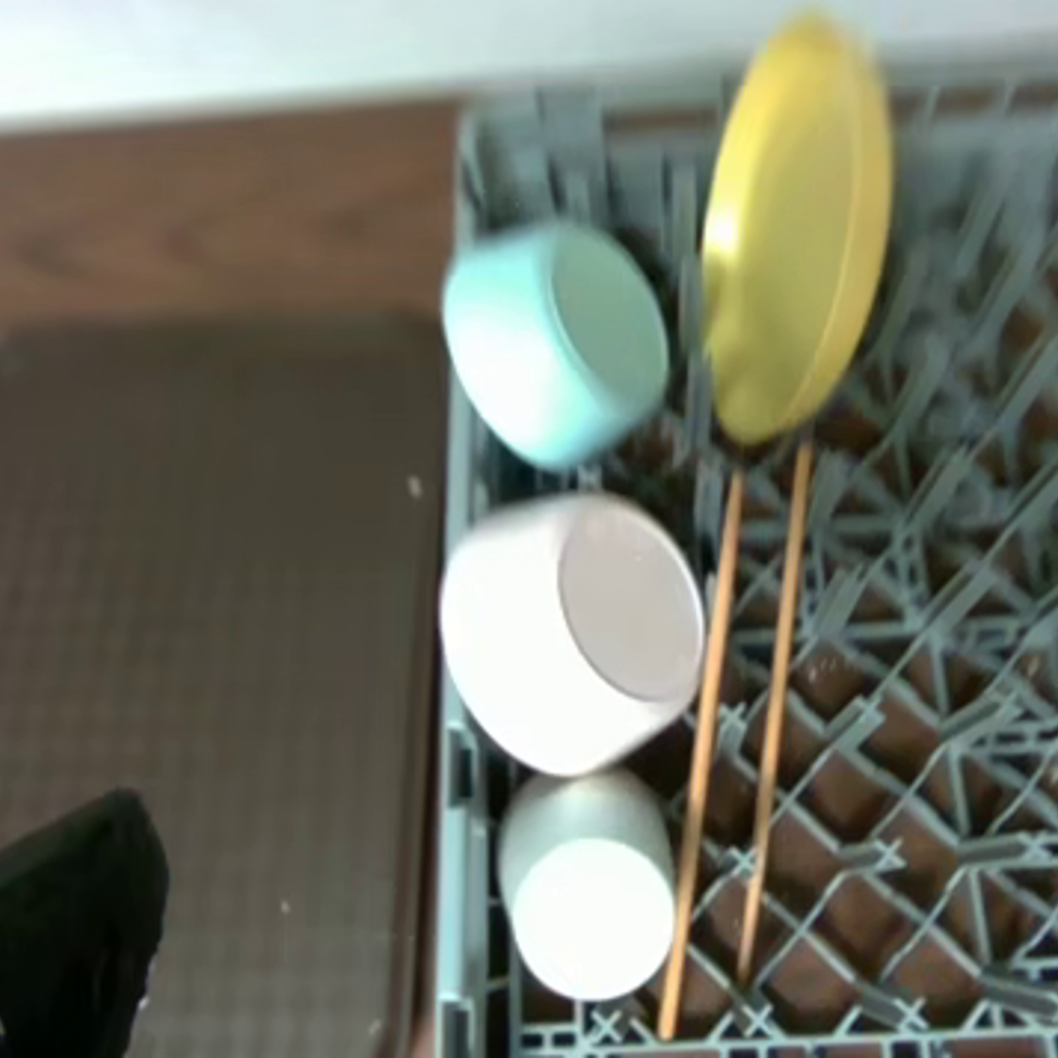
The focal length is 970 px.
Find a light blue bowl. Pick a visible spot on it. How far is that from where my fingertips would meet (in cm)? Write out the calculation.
Where the fingertips would meet: pixel (614, 873), depth ≈ 9.5 cm
Light blue bowl: pixel (549, 306), depth ≈ 40.8 cm
Forward = object depth − fingertip depth = 40.8 − 9.5 = 31.3 cm
Right of the fingertips ≈ -2.8 cm
Down from the fingertips ≈ -12.5 cm
Total distance = √(forward² + right² + down²) = √(31.3² + (-2.8)² + (-12.5)²) = 33.8 cm
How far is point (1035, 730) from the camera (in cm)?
43.8
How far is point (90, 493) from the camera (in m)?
0.52
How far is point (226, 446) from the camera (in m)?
0.53
